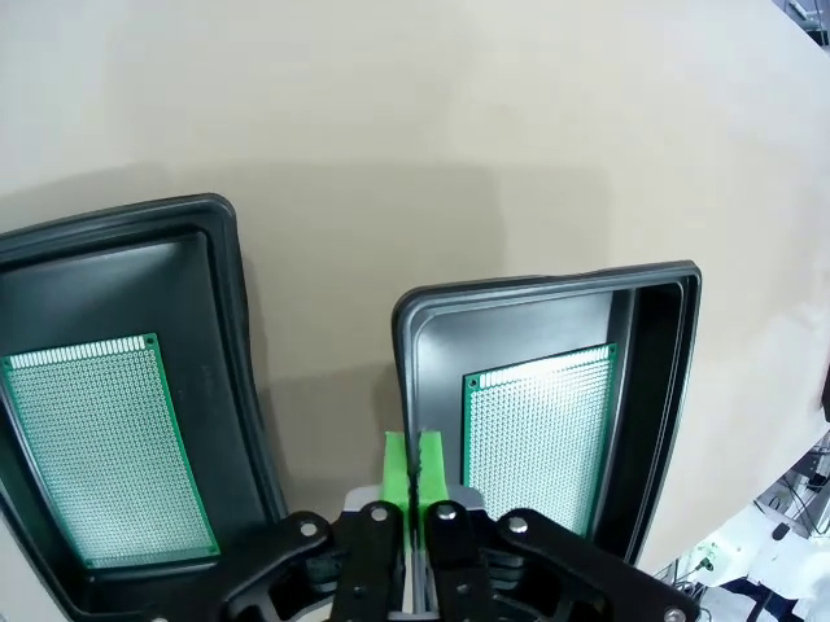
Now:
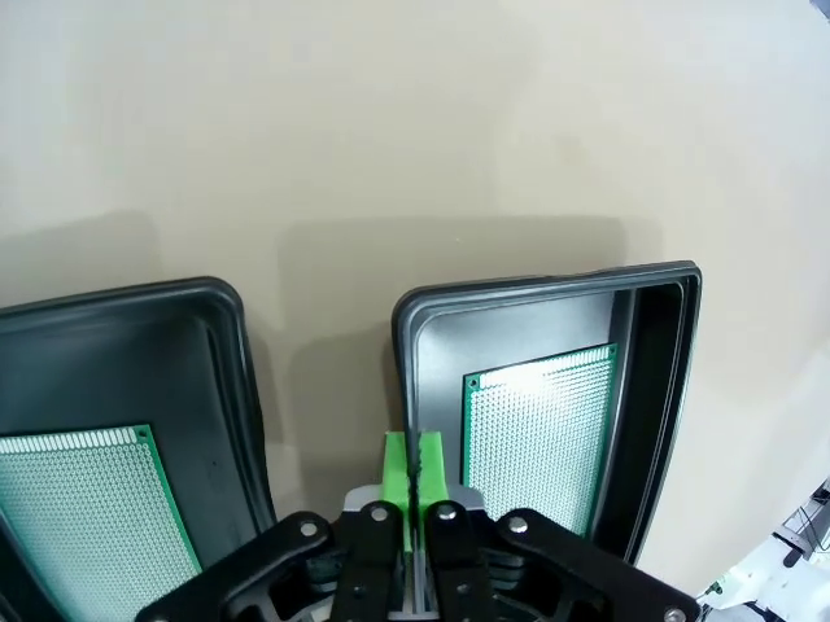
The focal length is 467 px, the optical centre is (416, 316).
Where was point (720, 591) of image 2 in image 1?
[711, 568]
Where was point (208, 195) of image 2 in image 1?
[211, 147]
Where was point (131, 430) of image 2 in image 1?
[140, 338]
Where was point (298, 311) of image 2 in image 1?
[280, 238]
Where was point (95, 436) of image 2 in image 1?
[109, 344]
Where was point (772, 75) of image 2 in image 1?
[707, 49]
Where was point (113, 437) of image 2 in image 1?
[125, 345]
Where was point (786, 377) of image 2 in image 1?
[747, 333]
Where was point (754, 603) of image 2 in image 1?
[745, 578]
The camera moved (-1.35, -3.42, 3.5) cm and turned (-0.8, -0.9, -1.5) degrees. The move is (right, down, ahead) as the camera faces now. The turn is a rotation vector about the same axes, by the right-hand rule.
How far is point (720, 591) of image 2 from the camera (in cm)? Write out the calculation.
Match in image 1: (711, 568)
Lens distortion: too large to triangulate
Estimated depth ≈ 63.1 cm
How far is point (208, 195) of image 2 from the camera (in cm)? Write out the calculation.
Match in image 1: (211, 147)
Lens distortion: too large to triangulate
Estimated depth ≈ 12.9 cm
